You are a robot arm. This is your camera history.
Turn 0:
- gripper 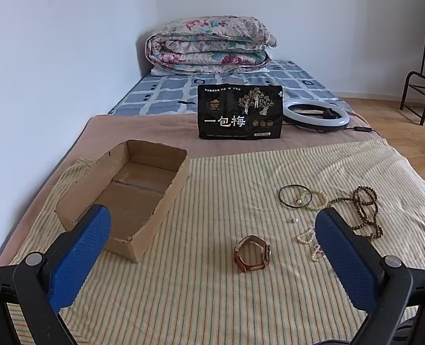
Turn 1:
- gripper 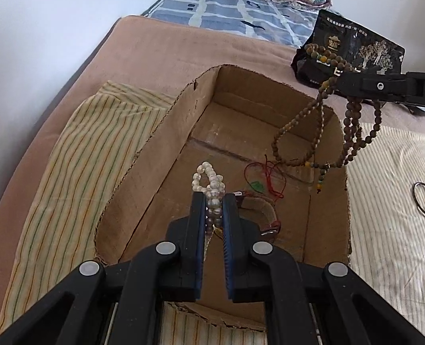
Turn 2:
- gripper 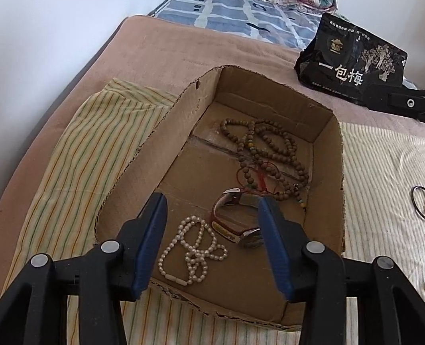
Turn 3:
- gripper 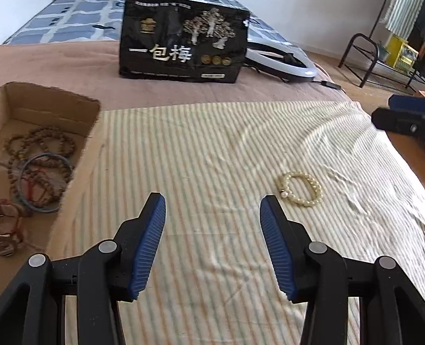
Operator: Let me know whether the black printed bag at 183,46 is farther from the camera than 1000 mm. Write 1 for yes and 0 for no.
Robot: 0
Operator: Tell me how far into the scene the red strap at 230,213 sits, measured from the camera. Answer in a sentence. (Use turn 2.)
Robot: The picture puts the red strap at 230,213 at a depth of 235 mm.
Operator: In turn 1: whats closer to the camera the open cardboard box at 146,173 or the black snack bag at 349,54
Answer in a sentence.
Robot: Of the open cardboard box at 146,173 and the black snack bag at 349,54, the lower depth value goes to the open cardboard box.
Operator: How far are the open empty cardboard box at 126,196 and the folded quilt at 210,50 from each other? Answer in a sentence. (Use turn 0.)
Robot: A straight line from the open empty cardboard box at 126,196 to the folded quilt at 210,50 would be 1069 mm long.
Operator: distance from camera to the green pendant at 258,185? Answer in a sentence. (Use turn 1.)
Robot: The picture puts the green pendant at 258,185 at a depth of 257 mm.
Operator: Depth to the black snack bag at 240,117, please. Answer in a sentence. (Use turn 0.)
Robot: In camera coordinates, the black snack bag at 240,117 has a depth of 654 mm.
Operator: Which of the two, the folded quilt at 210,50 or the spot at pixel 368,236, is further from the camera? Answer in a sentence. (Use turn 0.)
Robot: Of the pair the folded quilt at 210,50 and the spot at pixel 368,236, the one farther out is the folded quilt at 210,50.
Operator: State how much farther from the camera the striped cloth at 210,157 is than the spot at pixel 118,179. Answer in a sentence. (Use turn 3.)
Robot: Behind the spot at pixel 118,179, at a greater camera distance, sits the striped cloth at 210,157, by 57 mm.
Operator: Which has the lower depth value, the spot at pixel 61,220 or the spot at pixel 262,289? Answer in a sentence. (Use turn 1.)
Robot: Of the spot at pixel 61,220 and the spot at pixel 262,289, the camera is closer to the spot at pixel 262,289.
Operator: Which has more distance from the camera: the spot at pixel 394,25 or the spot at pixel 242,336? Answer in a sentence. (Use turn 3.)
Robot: Of the spot at pixel 242,336 and the spot at pixel 394,25, the one farther from the camera is the spot at pixel 394,25.
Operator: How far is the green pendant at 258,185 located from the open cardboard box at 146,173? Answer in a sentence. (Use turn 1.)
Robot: As the crow flies, the green pendant at 258,185 to the open cardboard box at 146,173 is 118 mm.
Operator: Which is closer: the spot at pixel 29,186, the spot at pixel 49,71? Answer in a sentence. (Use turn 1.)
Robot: Of the spot at pixel 29,186 and the spot at pixel 49,71, the lower depth value goes to the spot at pixel 29,186.
